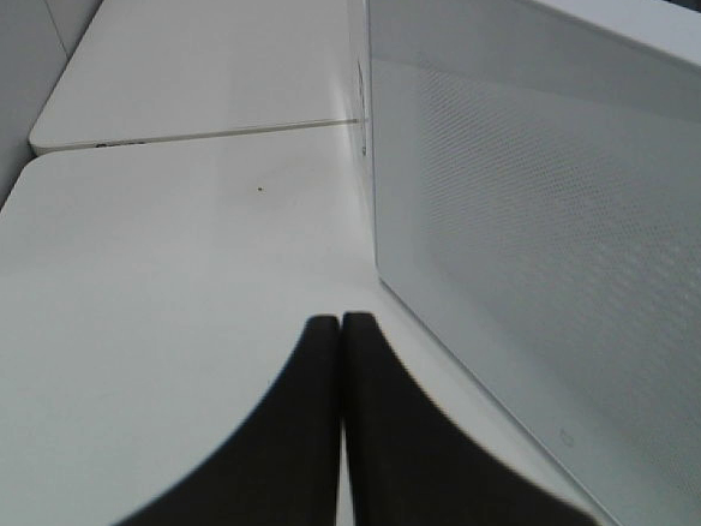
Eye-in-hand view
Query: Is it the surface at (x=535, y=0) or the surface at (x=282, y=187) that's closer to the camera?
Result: the surface at (x=535, y=0)
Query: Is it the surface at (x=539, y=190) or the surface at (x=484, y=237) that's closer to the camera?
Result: the surface at (x=539, y=190)
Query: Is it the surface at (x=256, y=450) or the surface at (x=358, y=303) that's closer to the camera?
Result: the surface at (x=256, y=450)
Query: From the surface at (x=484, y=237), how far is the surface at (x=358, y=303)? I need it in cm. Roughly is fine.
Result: ~16 cm
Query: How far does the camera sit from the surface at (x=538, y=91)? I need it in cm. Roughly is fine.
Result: ~24 cm
